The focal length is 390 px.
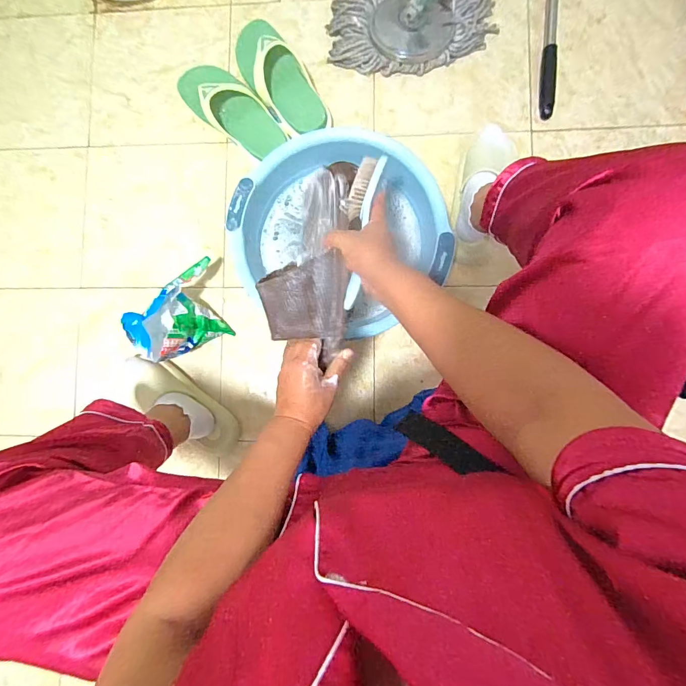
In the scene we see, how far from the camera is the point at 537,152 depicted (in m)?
0.773

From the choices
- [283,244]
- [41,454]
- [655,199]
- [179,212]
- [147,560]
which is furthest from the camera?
[179,212]

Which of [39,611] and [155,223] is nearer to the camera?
[39,611]

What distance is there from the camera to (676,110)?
0.764 metres

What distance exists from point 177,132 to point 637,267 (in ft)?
2.832

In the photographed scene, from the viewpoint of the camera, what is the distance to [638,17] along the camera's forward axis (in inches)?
29.28

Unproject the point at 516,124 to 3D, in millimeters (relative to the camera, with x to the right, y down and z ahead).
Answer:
(350, -445, 774)

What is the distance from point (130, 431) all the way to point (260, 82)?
683 millimetres

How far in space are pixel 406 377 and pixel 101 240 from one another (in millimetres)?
725

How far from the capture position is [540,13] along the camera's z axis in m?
0.758

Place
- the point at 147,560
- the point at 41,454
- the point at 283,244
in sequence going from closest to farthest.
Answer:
the point at 147,560 < the point at 41,454 < the point at 283,244

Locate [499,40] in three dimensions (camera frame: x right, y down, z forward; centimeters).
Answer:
(31.9, -62.2, 77.2)

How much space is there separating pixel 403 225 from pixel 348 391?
1.121ft

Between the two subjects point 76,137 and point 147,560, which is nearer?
point 147,560

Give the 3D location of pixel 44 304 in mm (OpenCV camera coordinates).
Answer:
(-668, -88, 825)

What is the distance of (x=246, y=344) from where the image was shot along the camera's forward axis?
2.635 ft

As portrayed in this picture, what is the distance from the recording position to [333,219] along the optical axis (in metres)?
0.497

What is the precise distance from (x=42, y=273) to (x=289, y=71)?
69.2 cm

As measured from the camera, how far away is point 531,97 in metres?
0.771

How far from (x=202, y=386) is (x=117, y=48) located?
2.472 feet

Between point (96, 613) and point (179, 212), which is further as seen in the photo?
point (179, 212)

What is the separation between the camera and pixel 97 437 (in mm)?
477

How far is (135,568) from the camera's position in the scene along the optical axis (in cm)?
34.5
